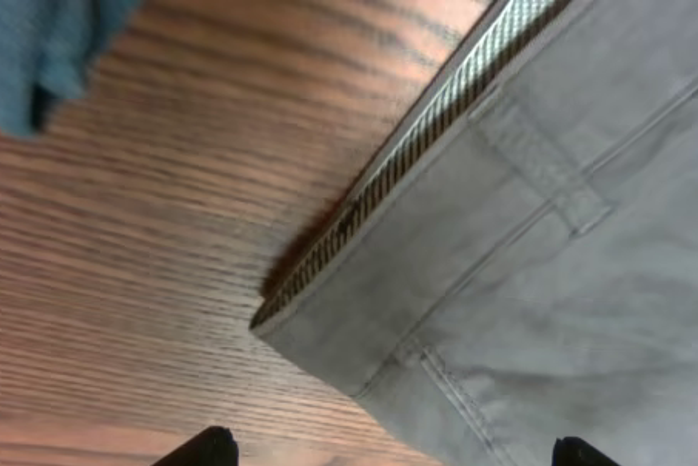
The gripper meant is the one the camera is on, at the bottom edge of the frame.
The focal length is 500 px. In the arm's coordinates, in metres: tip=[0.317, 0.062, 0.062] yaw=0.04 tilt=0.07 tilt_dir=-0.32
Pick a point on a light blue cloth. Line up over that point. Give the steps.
Light blue cloth: at (3, 51)
Spot straight below the gripper: (381, 283)
Gap right in the picture ≈ -0.064 m
Gap up in the picture ≈ 0.068 m
Picture right, in the arm's axes = (cos(yaw), sin(yaw)) = (cos(0.04), sin(0.04)) = (0.999, 0.040)
Picture up, in the arm's axes = (-sin(yaw), cos(yaw)) = (-0.040, 0.999)
Move = gap right × picture right + gap up × picture up = -0.064 × (0.999, 0.040) + 0.068 × (-0.040, 0.999) = (-0.067, 0.065) m
Goal = tip + move = (0.317, 0.062) + (-0.067, 0.065) = (0.250, 0.127) m
Length of the move = √((-0.067)² + 0.065²) = 0.093 m
Lined up before moving (within 0.02 m)? 0.093 ≥ 0.02, so no
